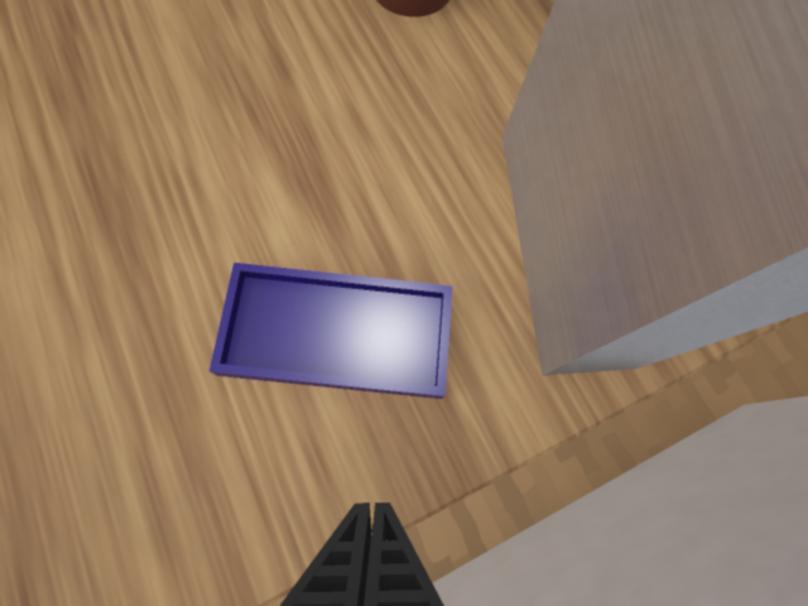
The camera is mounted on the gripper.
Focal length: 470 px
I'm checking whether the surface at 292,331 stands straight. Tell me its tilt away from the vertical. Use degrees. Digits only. 90
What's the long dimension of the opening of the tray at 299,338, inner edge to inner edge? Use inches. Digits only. 3.6
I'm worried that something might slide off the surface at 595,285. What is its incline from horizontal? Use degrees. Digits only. 90
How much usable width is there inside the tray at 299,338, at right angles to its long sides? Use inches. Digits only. 1.6
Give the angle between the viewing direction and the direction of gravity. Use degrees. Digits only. 18
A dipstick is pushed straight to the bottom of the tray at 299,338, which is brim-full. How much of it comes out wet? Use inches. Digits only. 0.3
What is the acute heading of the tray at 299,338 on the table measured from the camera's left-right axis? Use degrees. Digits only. 5
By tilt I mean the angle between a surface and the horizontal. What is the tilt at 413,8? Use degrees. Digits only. 67
